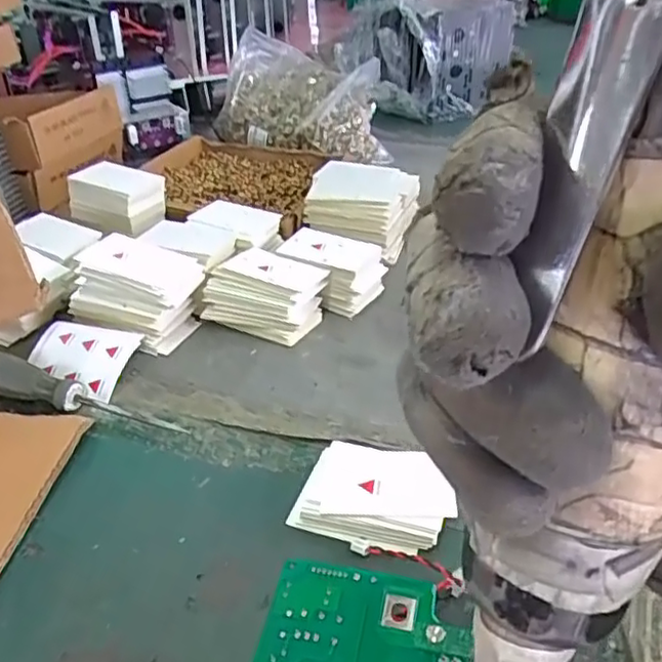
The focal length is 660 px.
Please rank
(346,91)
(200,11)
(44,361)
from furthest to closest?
(200,11), (346,91), (44,361)

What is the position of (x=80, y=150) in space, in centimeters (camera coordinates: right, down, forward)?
(-30.1, -21.8, 79.0)

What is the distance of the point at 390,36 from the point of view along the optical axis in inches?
38.14

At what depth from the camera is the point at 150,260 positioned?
549mm

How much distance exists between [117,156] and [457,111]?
506 millimetres

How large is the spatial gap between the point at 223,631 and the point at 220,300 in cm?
28.8

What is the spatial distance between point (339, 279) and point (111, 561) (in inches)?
11.50

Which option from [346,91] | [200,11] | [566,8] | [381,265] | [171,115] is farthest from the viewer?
[566,8]

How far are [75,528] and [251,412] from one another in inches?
5.61

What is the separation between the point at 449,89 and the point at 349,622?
0.87m

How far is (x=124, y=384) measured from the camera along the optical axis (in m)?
0.52

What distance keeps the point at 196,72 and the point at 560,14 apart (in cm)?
82.6

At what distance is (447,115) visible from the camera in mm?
1006

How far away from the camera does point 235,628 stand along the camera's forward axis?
0.35 m

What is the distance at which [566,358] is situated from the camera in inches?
4.80

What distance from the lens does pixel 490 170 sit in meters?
0.10

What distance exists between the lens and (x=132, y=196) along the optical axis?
64.0cm

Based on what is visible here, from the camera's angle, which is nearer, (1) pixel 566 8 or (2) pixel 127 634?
(2) pixel 127 634

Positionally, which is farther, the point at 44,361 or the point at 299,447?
the point at 44,361

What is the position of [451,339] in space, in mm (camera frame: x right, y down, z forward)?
(19, 1, 105)

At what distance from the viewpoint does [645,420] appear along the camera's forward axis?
0.386 ft

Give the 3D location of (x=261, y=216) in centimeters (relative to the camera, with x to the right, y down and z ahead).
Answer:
(-6.8, -11.3, 64.9)

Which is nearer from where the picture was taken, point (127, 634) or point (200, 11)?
point (127, 634)
